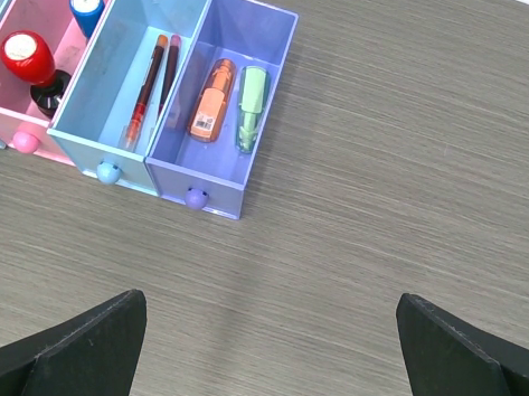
### Which is the more distant of the orange marker at 211,106 and the purple-blue rectangular plastic bin? Use a full sentence.
Comparing the orange marker at 211,106 with the purple-blue rectangular plastic bin, the object at greater depth is the orange marker.

### Of the two, the thin red pen at 144,95 and the small white label at 20,47, which is closest to the camera? Use a full sentence.
In the comparison between the thin red pen at 144,95 and the small white label at 20,47, the closer to the camera is the small white label.

### Looking at the orange marker at 211,106, how wide is it? Use a full sentence.
From the image, the width of the orange marker at 211,106 is estimated at 1.0 inches.

